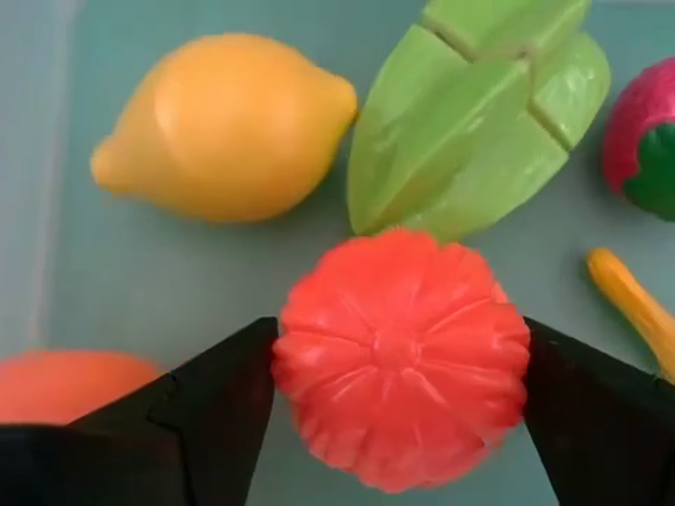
Input: The camera defines the axes x right, y down, z forward. What's the position of the yellow lemon relative to it in millimetres?
Output: [-24, -27, 93]
